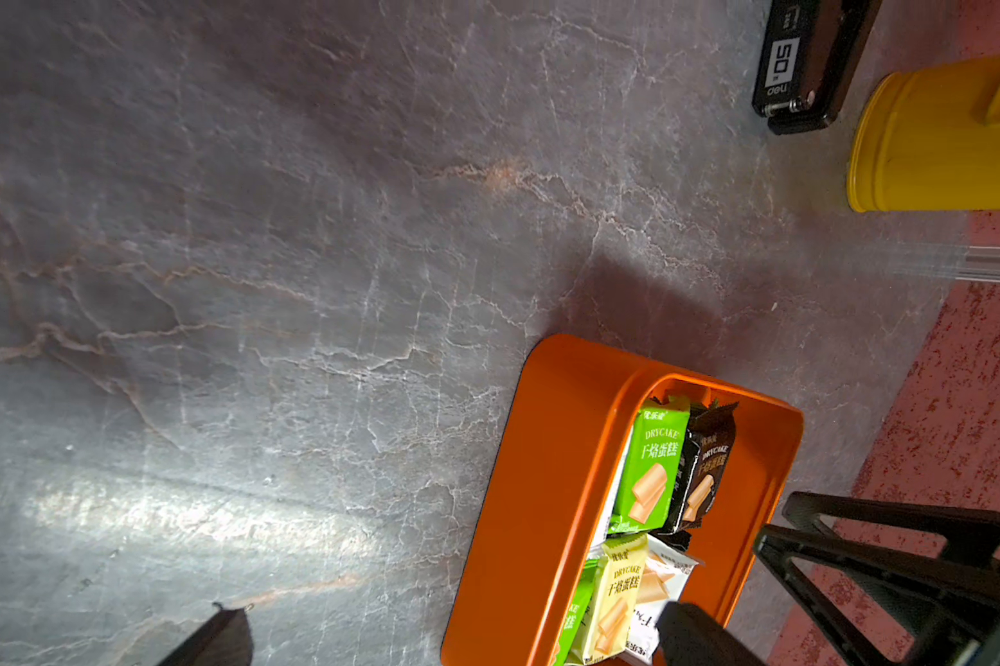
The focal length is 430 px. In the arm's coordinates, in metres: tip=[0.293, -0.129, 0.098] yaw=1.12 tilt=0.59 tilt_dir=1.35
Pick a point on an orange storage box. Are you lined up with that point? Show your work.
Orange storage box: at (583, 389)
Where the gripper would land: (330, 457)
Offset right in the picture ≈ 0.098 m
Offset up in the picture ≈ 0.015 m
Picture right, in the arm's axes = (cos(yaw), sin(yaw)) = (cos(1.12), sin(1.12)) = (0.436, 0.900)
Picture up, in the arm's axes = (-sin(yaw), cos(yaw)) = (-0.900, 0.436)
Move = offset right × picture right + offset up × picture up = 0.098 × (0.436, 0.900) + 0.015 × (-0.900, 0.436) = (0.029, 0.095) m
Target = tip + move = (0.293, -0.129) + (0.029, 0.095) = (0.322, -0.034) m
Length of the move = √(0.029² + 0.095²) = 0.099 m
Lined up (within 0.02 m)? 0.099 ≥ 0.02, so no
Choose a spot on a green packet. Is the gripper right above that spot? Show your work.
Green packet: at (648, 477)
Where the gripper would land: (330, 457)
Offset right in the picture ≈ 0.159 m
Offset up in the picture ≈ -0.045 m
Picture right, in the arm's axes = (cos(yaw), sin(yaw)) = (cos(1.12), sin(1.12)) = (0.436, 0.900)
Picture up, in the arm's axes = (-sin(yaw), cos(yaw)) = (-0.900, 0.436)
Move = offset right × picture right + offset up × picture up = 0.159 × (0.436, 0.900) + (-0.045) × (-0.900, 0.436) = (0.110, 0.123) m
Target = tip + move = (0.293, -0.129) + (0.110, 0.123) = (0.403, -0.006) m
Length of the move = √(0.110² + 0.123²) = 0.165 m
Lined up (within 0.02 m)? 0.165 ≥ 0.02, so no
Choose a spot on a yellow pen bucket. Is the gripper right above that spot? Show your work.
Yellow pen bucket: at (969, 130)
Where the gripper would land: (330, 457)
Offset right in the picture ≈ 0.396 m
Offset up in the picture ≈ 0.126 m
Picture right, in the arm's axes = (cos(yaw), sin(yaw)) = (cos(1.12), sin(1.12)) = (0.436, 0.900)
Picture up, in the arm's axes = (-sin(yaw), cos(yaw)) = (-0.900, 0.436)
Move = offset right × picture right + offset up × picture up = 0.396 × (0.436, 0.900) + 0.126 × (-0.900, 0.436) = (0.059, 0.411) m
Target = tip + move = (0.293, -0.129) + (0.059, 0.411) = (0.352, 0.282) m
Length of the move = √(0.059² + 0.411²) = 0.415 m
Lined up (within 0.02 m)? 0.415 ≥ 0.02, so no
